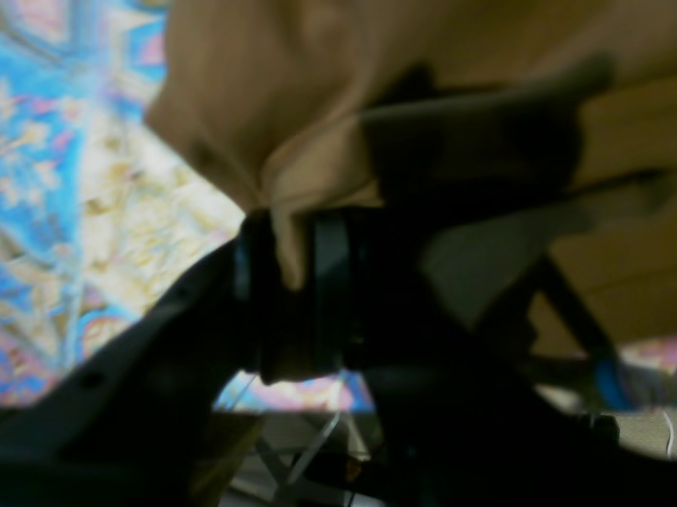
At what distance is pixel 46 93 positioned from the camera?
0.144 m

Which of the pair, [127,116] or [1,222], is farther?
[1,222]

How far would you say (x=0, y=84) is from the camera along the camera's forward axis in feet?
0.491

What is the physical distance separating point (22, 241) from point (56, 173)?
58 mm

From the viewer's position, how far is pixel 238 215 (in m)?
0.140

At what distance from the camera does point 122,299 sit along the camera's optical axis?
0.596 feet

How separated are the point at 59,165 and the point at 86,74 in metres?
0.046

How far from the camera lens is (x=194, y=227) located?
5.86 inches

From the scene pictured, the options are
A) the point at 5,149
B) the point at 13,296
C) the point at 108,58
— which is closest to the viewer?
the point at 108,58

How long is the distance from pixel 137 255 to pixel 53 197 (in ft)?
0.164

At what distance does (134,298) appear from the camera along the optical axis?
0.179 metres

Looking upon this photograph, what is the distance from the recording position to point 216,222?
0.474 ft

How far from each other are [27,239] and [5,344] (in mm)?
110

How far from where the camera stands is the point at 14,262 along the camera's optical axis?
19.8 centimetres

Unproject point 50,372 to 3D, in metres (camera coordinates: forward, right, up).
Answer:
(0.235, -0.191, -0.079)

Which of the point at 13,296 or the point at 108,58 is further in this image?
the point at 13,296

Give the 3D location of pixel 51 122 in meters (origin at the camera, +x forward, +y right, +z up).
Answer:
(0.150, -0.120, 0.055)

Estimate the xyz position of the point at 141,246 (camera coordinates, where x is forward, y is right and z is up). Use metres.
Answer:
(0.162, -0.088, 0.003)

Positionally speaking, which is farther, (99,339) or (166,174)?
(99,339)

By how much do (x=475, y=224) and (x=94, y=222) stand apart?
6.28 inches

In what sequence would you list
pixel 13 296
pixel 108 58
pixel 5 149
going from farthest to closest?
pixel 13 296 > pixel 5 149 > pixel 108 58

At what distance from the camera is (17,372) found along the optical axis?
9.83 inches
